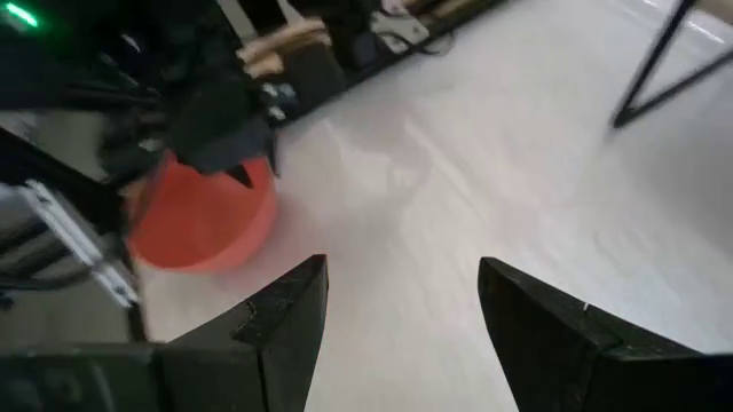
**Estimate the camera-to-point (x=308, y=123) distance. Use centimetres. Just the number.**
47.6

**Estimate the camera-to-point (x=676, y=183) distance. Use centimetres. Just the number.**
34.8

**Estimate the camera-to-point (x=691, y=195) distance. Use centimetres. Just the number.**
34.1

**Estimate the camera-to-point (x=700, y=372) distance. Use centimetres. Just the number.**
4.3

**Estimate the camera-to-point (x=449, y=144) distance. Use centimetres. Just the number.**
41.9

